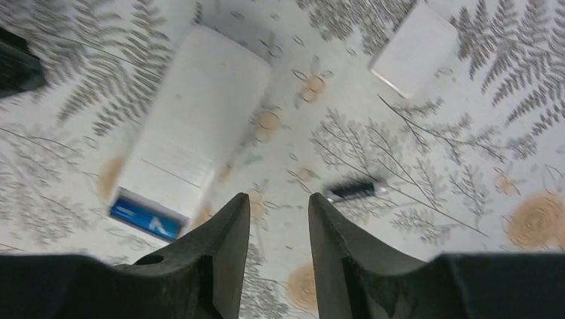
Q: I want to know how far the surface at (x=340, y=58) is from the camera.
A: About 19.8 centimeters
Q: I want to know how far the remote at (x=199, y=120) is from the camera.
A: About 18.3 centimeters
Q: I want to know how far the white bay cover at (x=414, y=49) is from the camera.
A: About 19.6 centimeters
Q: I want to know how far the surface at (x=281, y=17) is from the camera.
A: About 18.9 centimeters
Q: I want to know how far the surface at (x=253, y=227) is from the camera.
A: About 22.4 centimeters
